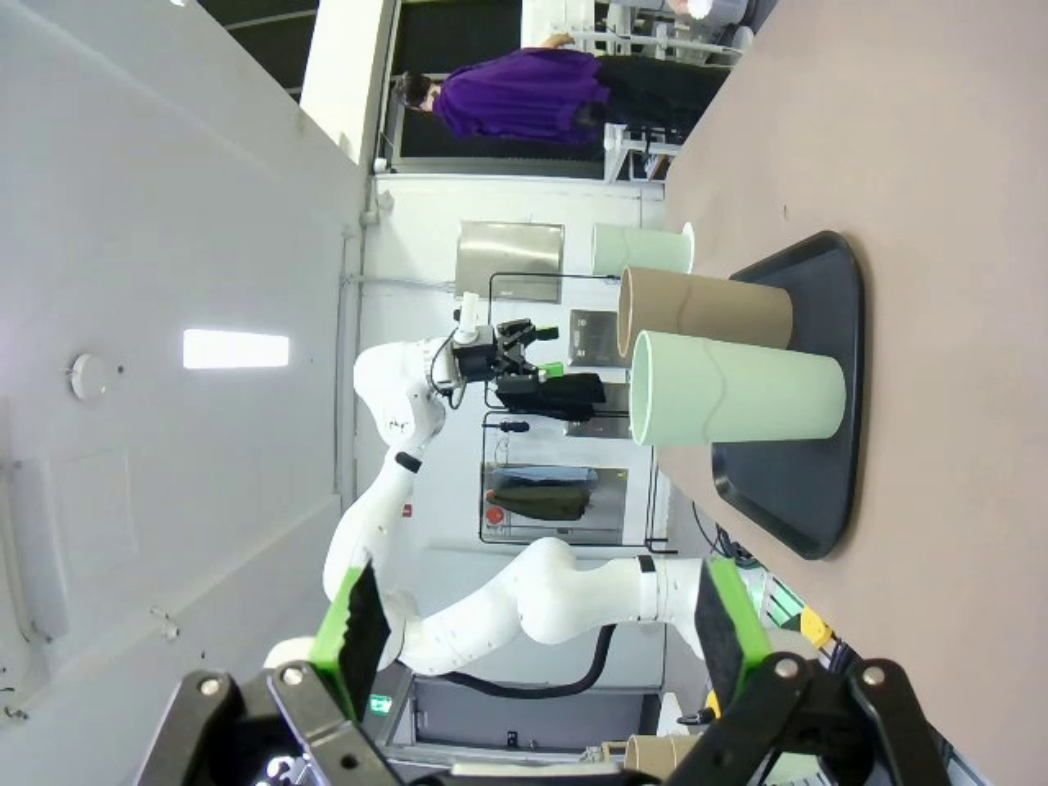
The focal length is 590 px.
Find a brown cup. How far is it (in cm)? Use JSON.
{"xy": [660, 302], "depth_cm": 50.2}
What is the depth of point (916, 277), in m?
0.317
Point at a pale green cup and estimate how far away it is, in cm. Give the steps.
Position in the image: (700, 392)
Edges: (737, 344), (737, 441)
Apparent size = 441 - 344 = 97 px
Actual size ≈ 7.1 cm
Distance from the camera = focal length × actual size / apparent size = 590 × 7.1 / 97 = 43.2 cm
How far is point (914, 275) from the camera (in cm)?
31.9
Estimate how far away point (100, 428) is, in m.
1.744
